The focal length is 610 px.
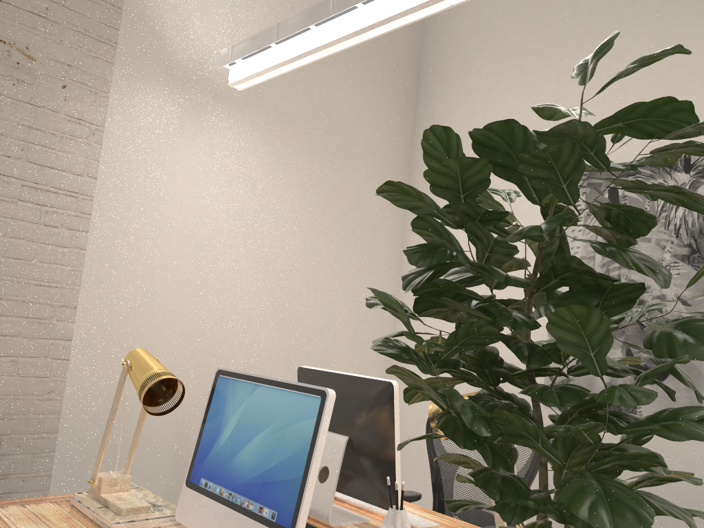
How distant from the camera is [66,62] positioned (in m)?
2.52

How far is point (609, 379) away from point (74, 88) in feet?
8.82

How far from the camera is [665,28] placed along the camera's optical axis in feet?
9.66

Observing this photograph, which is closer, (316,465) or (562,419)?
(562,419)

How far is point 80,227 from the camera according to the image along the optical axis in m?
2.55

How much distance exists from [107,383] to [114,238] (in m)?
0.63

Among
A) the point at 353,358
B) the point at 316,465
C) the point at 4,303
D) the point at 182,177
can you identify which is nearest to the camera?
the point at 316,465

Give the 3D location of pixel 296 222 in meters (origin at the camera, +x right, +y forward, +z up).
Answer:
(-0.30, 3.35, 0.28)

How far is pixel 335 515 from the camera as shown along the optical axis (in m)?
2.05

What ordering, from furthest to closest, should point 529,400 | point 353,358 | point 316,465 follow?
point 353,358 → point 529,400 → point 316,465

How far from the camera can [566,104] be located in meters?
3.26

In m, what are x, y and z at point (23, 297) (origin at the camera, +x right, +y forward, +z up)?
(-1.29, 2.40, -0.09)

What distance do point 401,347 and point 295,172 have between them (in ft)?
8.81

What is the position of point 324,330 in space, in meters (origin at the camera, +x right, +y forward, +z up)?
(-0.16, 3.49, -0.33)

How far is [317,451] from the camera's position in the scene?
136 cm

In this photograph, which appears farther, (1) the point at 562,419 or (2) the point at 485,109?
(2) the point at 485,109

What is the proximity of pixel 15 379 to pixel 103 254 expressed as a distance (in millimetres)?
600

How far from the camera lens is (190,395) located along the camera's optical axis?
290 cm

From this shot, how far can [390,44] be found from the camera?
12.8ft

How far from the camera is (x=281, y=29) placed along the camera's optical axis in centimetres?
231

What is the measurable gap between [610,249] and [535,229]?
11 centimetres

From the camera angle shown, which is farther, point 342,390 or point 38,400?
point 38,400

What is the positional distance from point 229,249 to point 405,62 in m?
1.84
